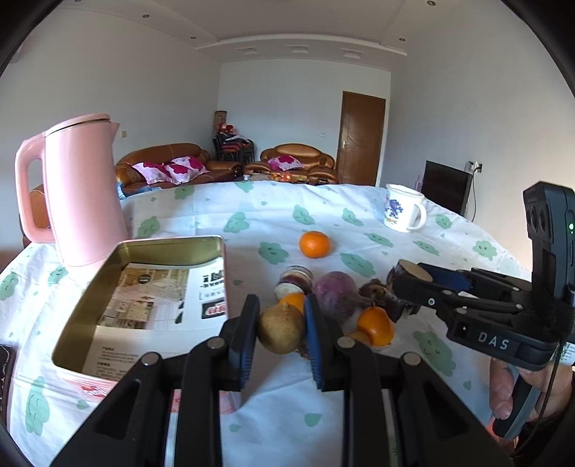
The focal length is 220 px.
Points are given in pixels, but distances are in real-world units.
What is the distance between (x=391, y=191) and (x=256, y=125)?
170.84 inches

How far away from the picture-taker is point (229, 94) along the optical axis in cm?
379.6

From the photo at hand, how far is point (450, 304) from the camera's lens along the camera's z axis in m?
0.106

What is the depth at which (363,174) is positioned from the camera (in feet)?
13.510

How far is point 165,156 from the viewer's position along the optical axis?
256.1 cm

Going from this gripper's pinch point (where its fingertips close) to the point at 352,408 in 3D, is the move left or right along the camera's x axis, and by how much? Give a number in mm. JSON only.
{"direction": "right", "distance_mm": 21}

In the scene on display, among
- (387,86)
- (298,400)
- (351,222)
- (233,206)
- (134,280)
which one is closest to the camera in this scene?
(298,400)

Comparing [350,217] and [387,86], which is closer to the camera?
[350,217]

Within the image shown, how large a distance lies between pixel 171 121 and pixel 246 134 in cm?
171.9

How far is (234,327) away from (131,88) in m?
3.305

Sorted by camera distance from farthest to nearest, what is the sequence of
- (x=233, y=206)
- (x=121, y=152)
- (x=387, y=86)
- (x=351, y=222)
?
(x=387, y=86) → (x=121, y=152) → (x=351, y=222) → (x=233, y=206)

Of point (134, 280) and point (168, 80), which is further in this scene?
point (168, 80)

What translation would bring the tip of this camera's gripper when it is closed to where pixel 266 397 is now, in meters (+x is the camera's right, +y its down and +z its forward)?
(-0.011, 0.081, 0.008)

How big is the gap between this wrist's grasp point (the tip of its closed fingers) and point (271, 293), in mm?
124

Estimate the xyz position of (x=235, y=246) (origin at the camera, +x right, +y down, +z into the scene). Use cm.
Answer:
(-7.3, 0.1, 34.5)

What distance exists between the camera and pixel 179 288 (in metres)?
0.239

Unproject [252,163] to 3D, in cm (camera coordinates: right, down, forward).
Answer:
(-48.6, -139.8, 353.7)

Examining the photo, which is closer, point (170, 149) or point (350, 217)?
point (350, 217)

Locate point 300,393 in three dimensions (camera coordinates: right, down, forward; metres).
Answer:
(0.015, 0.115, 0.142)

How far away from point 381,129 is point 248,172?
2.787m

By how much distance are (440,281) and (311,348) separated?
0.487 ft

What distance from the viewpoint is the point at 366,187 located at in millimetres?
574

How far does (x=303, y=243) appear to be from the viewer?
32.3 centimetres

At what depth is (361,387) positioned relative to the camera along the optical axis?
2.15 inches

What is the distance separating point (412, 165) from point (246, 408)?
3458 mm

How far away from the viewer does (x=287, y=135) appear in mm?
4011

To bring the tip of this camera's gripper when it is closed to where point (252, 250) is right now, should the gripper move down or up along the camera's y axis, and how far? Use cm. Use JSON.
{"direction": "up", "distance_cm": 2.7}
